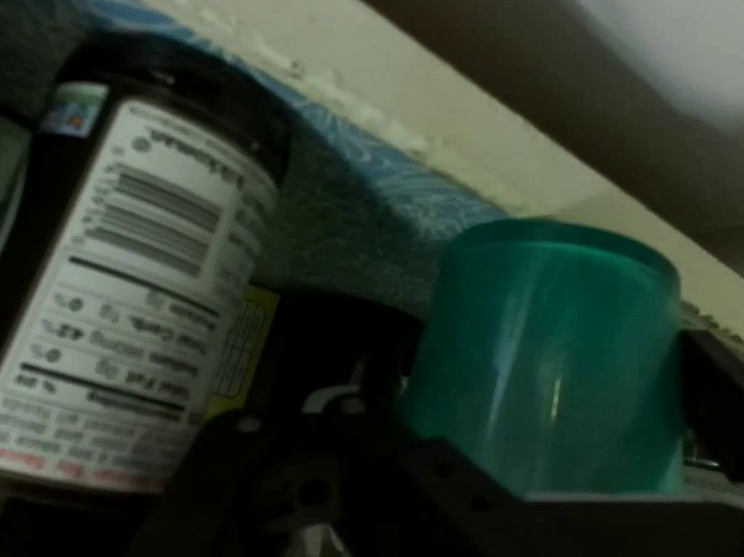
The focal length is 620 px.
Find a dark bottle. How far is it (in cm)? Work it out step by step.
Position in the image: (123, 271)
Opposite edges: (14, 497), (216, 59)
Apparent span = sqrt((216 - 14)^2 + (497 - 59)^2) = 482 px
Real span: about 7.7 cm
Depth = focal length * real span / apparent span = 620 * 7.7 / 482 = 9.9 cm
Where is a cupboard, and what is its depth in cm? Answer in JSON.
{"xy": [460, 104], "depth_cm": 13.3}
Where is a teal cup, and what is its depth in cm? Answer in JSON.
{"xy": [551, 346], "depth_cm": 13.9}
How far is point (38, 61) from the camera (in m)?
0.134
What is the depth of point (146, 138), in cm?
10.2
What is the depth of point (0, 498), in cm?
8.8
